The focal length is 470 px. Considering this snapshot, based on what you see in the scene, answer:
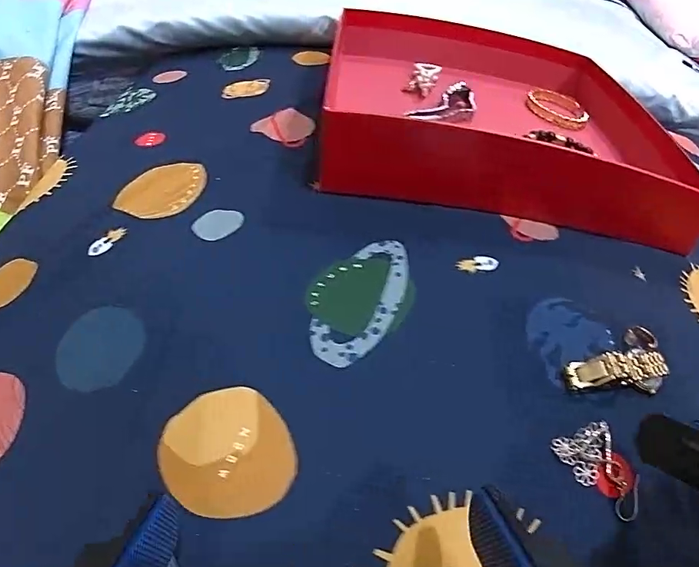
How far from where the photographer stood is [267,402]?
6.33 inches

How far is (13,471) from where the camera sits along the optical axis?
0.128 meters

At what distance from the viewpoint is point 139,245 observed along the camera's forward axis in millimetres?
211

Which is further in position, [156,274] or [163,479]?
[156,274]

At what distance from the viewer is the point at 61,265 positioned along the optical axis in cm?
20.0

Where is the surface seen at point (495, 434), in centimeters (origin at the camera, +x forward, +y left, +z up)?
(16.1, -5.4, -5.3)

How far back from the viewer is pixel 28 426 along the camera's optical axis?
0.463ft

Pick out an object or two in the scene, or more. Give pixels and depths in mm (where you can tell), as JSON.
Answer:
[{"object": "silver pendant", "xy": [589, 455], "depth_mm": 158}, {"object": "red tray", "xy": [504, 190], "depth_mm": 237}, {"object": "gold bangle", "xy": [556, 105]}]

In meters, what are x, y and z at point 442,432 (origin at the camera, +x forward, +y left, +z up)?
(0.159, -0.034, -0.052)

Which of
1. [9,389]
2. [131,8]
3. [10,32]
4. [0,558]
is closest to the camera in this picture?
[0,558]

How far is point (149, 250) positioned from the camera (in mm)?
209

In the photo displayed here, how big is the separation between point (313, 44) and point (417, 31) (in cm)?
9.9

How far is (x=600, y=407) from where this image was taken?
17.4cm

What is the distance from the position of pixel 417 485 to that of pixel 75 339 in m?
0.146

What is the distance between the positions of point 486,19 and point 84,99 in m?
0.446

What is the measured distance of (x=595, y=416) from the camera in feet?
0.559

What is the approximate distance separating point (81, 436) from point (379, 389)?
0.111 meters

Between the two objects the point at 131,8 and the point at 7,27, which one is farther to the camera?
the point at 131,8
